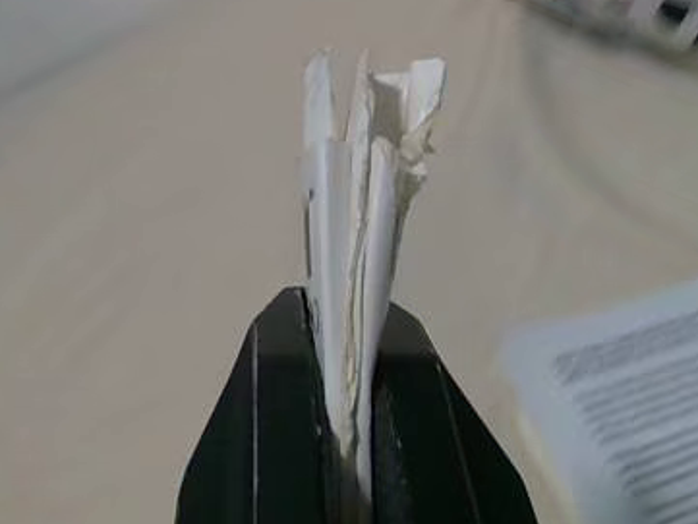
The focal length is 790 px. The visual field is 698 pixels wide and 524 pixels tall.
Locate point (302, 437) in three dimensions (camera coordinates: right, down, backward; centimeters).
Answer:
(-0.4, 1.6, -7.1)

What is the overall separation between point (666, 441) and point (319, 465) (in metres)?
0.223

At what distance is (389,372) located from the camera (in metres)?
0.080

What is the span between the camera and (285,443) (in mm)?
71

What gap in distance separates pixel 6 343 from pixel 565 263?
396 mm

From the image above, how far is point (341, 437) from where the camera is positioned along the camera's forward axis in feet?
0.253

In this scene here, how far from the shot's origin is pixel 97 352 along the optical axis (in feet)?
1.612

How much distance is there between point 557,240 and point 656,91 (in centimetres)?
10.9

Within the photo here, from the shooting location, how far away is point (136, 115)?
751 mm

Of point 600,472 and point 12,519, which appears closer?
point 600,472

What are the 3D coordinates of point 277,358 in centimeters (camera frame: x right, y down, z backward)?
(-0.7, 1.0, -8.0)

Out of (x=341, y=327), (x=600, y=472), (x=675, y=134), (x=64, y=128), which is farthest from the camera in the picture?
(x=64, y=128)

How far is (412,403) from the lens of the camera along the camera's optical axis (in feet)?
0.252

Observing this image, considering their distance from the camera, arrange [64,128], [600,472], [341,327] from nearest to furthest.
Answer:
[341,327] → [600,472] → [64,128]

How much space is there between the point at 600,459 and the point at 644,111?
0.732 feet

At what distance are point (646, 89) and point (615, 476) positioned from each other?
0.809 ft

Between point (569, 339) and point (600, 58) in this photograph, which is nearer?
point (569, 339)

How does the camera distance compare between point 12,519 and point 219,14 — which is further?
point 219,14

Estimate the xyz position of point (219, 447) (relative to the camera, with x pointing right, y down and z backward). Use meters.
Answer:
(-0.012, 0.017, -0.072)

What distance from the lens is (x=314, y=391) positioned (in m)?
0.077

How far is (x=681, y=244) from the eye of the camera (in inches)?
13.93

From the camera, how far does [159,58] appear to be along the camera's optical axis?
0.815 metres
